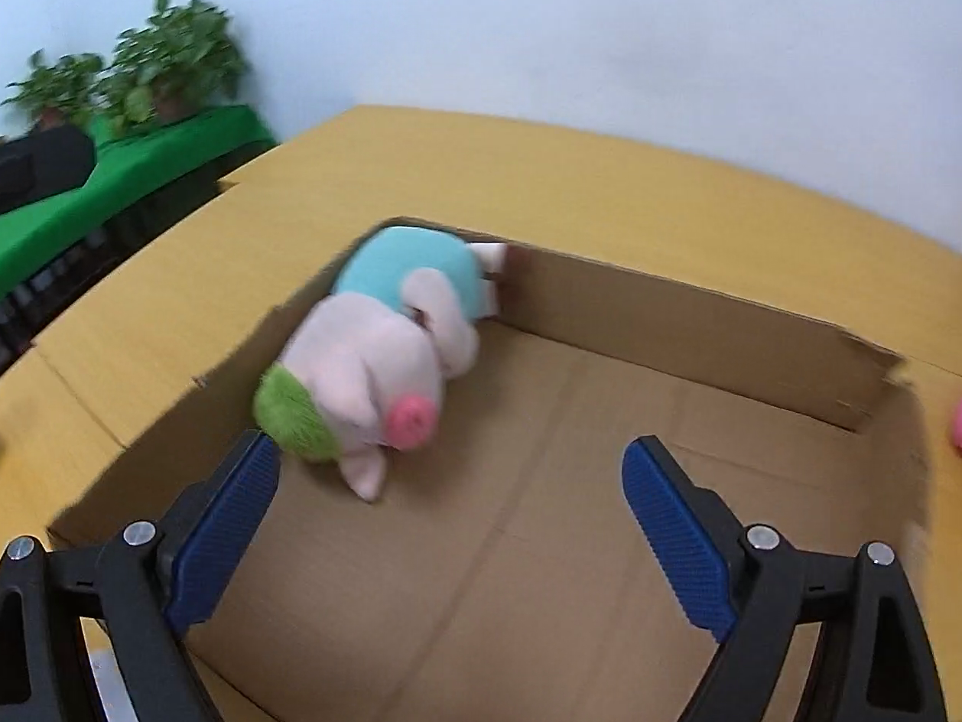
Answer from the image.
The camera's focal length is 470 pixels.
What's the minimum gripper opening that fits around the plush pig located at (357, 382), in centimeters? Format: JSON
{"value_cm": 8.7}
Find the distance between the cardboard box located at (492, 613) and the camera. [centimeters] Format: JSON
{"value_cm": 21.0}
